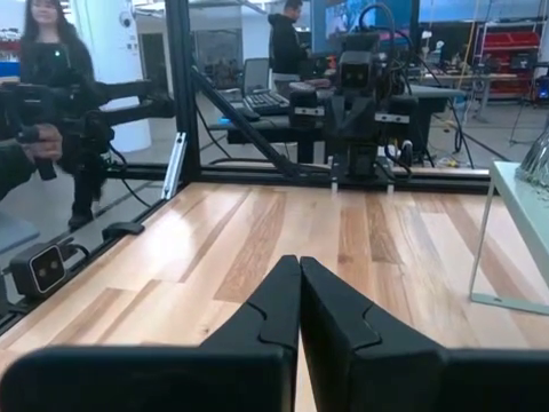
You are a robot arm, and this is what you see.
The distance between the lens and point x=221, y=164 is 0.917 metres.
In the comparison between point x=508, y=42 and point x=510, y=340, the closer to the camera is point x=510, y=340.
Comparing how far point x=524, y=25 and point x=84, y=270 are from the camera, the nearer is point x=84, y=270.
Point x=181, y=318 sits 0.381 metres from the camera.
Point x=532, y=175 appears at a camera distance of 0.297 metres.
From point x=524, y=25 to point x=508, y=42 it is 0.206 metres.
